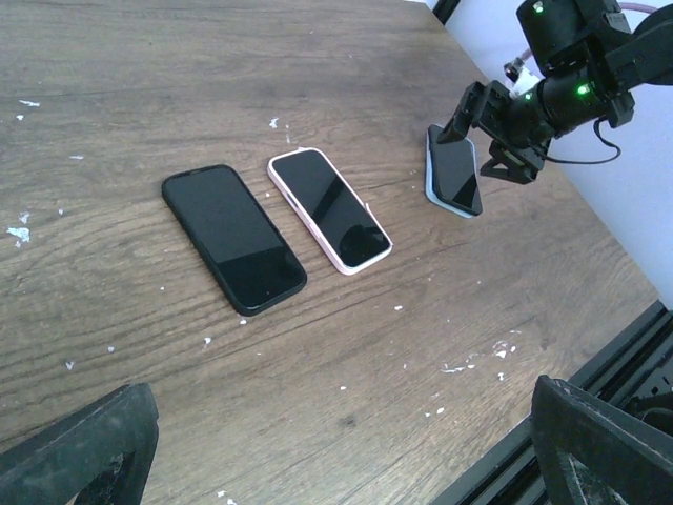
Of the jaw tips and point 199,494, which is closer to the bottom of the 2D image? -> Point 199,494 is nearer the bottom of the 2D image than the jaw tips.
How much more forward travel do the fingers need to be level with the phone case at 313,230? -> The axial distance from the jaws to the phone case at 313,230 is 31.7 cm.
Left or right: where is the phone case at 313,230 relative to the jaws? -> The lateral correction needed for the phone case at 313,230 is to the left.
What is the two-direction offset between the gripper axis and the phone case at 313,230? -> The alignment correction needed for the phone case at 313,230 in gripper coordinates is 2.8 cm to the left and 8.0 cm down.
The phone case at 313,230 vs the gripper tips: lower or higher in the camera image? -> The phone case at 313,230 is higher in the camera image.
